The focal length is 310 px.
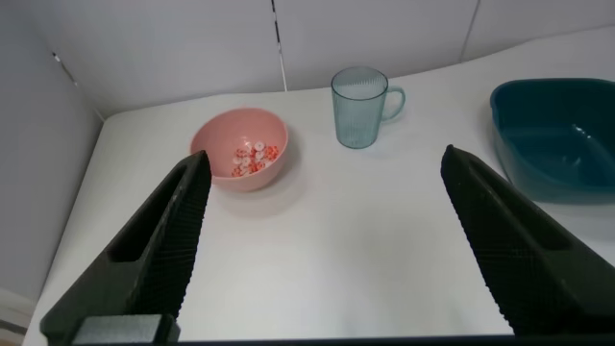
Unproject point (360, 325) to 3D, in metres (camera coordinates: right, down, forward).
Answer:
(0.067, 0.172, 0.347)

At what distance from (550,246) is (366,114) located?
1.294 feet

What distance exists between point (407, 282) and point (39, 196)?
52.3 centimetres

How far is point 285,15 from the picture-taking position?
0.57 meters

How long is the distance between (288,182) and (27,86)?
42.7 cm

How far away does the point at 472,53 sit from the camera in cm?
67.8

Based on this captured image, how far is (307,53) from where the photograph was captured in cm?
62.6

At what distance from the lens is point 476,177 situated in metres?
0.10

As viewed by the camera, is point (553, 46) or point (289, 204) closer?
point (289, 204)

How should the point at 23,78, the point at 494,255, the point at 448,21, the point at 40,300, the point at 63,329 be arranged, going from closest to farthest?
the point at 63,329 < the point at 494,255 < the point at 40,300 < the point at 23,78 < the point at 448,21

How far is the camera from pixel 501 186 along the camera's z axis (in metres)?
0.09

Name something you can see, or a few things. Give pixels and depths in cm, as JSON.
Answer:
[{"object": "solid", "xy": [249, 158], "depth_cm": 51.6}]

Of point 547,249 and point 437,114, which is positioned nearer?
point 547,249

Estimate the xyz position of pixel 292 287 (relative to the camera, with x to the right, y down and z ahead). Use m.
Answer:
(-0.011, 0.143, 0.382)

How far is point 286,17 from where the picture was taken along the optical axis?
57.1cm

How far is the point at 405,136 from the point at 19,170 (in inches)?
22.75

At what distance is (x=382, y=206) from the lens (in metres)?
0.44

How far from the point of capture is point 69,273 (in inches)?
16.66
